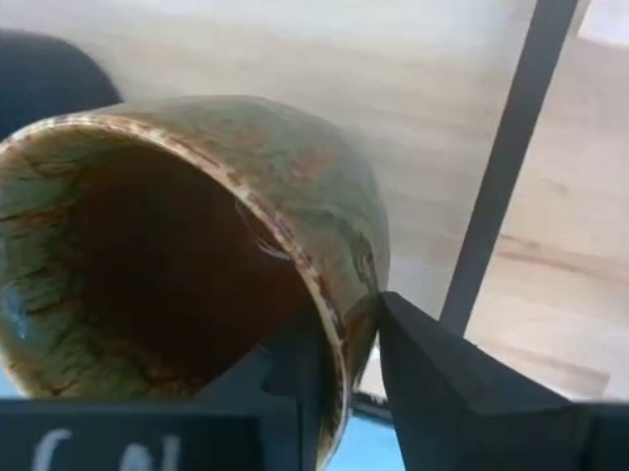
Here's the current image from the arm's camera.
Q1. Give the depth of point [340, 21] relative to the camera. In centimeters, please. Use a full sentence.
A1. The range from the camera to point [340, 21] is 16.7cm.

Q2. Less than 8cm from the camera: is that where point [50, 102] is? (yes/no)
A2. No.

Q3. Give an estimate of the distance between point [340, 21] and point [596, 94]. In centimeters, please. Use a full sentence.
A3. The distance of point [340, 21] from point [596, 94] is about 21.4cm.

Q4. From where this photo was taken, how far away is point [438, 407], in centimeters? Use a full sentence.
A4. The camera sees point [438, 407] at a depth of 6.4cm.

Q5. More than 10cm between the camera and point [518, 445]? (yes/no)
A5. No.

